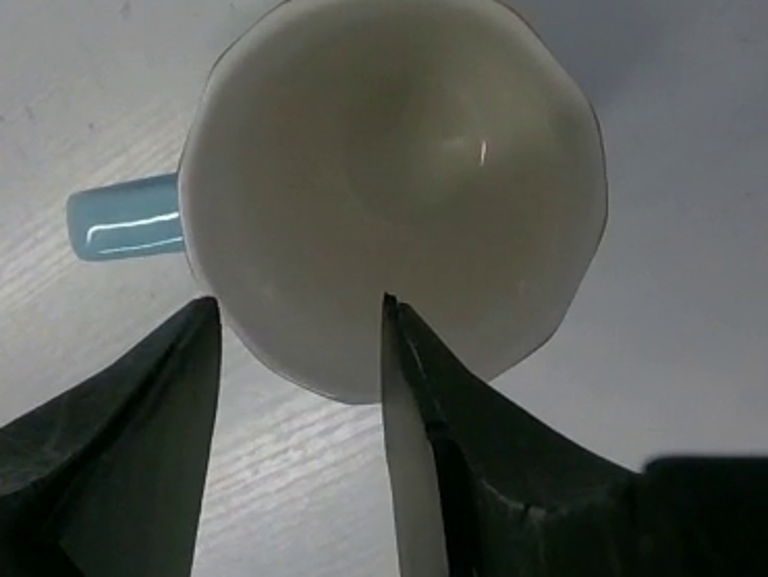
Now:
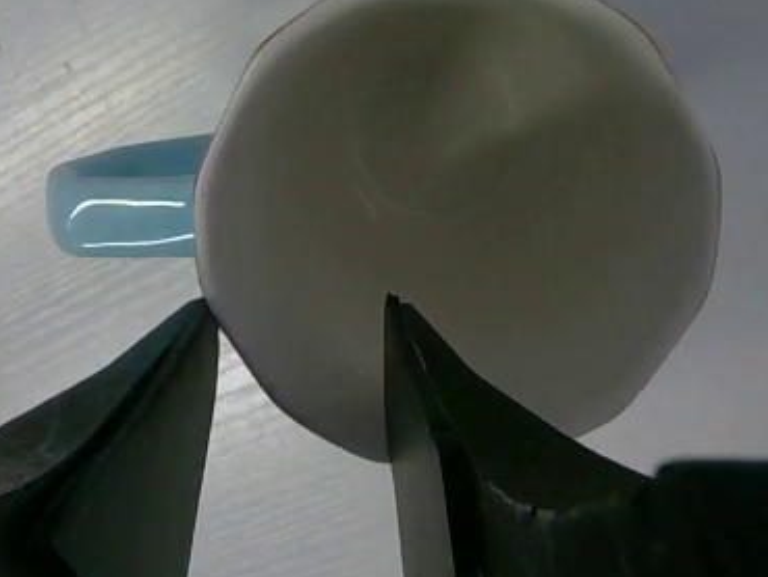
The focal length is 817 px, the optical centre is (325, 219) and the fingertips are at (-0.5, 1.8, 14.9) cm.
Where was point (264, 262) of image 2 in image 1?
[249, 257]
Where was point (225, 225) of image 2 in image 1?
[209, 222]
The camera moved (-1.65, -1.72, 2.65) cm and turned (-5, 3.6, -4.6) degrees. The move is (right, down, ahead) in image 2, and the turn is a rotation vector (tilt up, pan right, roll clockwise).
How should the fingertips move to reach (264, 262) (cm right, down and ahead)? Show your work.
Same point in image 1: (249, 257)
Lens distortion: small
With the camera's turn undone = (249, 257) rotated by (5, -3.6, 4.6) degrees = (197, 177)
Disparity in y = 177 - 262 = -85 px
Pixels from centre = 177 - 219 = -42 px
Depth = (focal length * move down - pixels from centre * move ahead) / disparity = (817 * (-1.72) - (-42) * 2.65) / (-85) = (-1405.24 - (-111.3)) / (-85) = -1293.94 / (-85) = 15.2 cm
Right of the camera = (x - centre x) * depth / focal length = (264 - 325) * 15.2 / 817 = -1.1 cm
Down from the camera = (y - centre y) * depth / focal length = (262 - 219) * 15.2 / 817 = 0.8 cm
From the fingertips = (right, down, depth) - fingertips = (-1.1, 0.8, 15.2) - (-0.5, 1.8, 14.9) = (-0.6, -1.0, 0.3) cm
Would the fingertips close on that exact spot? maybe
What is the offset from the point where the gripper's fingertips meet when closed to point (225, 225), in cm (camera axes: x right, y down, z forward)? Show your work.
Same point in image 1: (209, 222)
Lens distortion: small
With the camera's turn undone = (209, 222) rotated by (5, -3.6, 4.6) degrees = (159, 139)
Disparity in y = 139 - 225 = -86 px
Pixels from centre = 139 - 219 = -80 px
Depth = (focal length * move down - pixels from centre * move ahead) / disparity = (817 * (-1.72) - (-80) * 2.65) / (-86) = (-1405.24 - (-212)) / (-86) = -1193.24 / (-86) = 13.9 cm
Right of the camera = (x - centre x) * depth / focal length = (225 - 325) * 13.9 / 817 = -1.7 cm
Down from the camera = (y - centre y) * depth / focal length = (225 - 219) * 13.9 / 817 = 0.1 cm
From the fingertips = (right, down, depth) - fingertips = (-1.7, 0.1, 13.9) - (-0.5, 1.8, 14.9) = (-1.2, -1.7, -1.0) cm
Would the fingertips close on that exact spot? no
